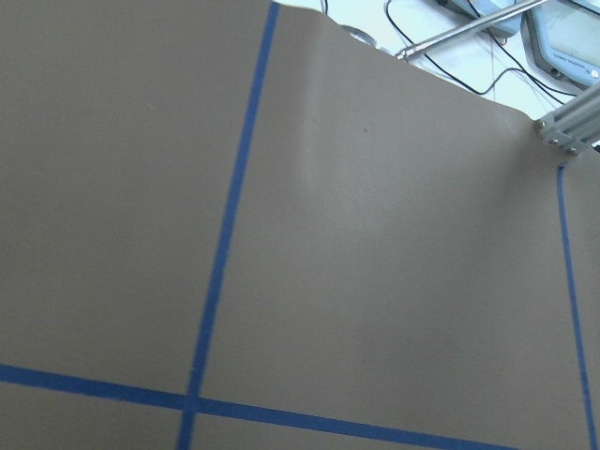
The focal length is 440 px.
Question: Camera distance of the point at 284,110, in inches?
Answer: The point at 284,110 sits about 16.8 in away.

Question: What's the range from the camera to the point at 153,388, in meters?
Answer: I'd estimate 0.302 m.

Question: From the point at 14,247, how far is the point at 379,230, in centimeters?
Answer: Best guess: 29.8 cm.

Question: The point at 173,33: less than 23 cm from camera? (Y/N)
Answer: N

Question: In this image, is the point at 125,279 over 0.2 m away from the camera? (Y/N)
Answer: Y

